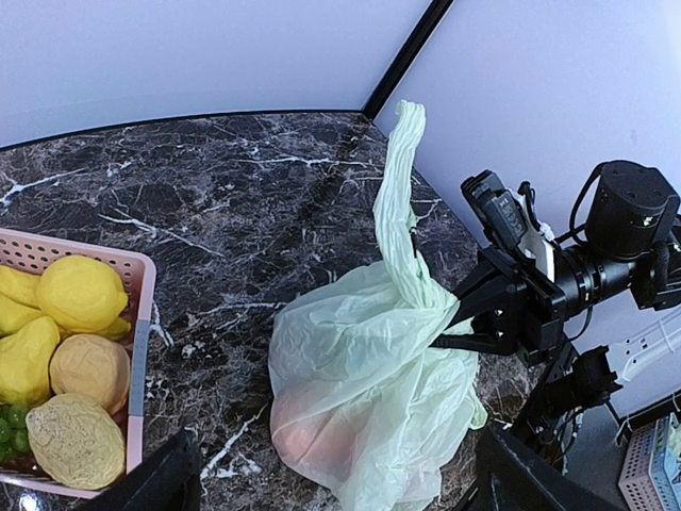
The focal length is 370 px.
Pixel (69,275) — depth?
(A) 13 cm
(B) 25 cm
B
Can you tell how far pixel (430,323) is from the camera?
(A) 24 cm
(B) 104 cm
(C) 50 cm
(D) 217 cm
A
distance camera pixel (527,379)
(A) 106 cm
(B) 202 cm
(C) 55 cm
C
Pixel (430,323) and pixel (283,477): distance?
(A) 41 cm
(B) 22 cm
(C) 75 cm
B
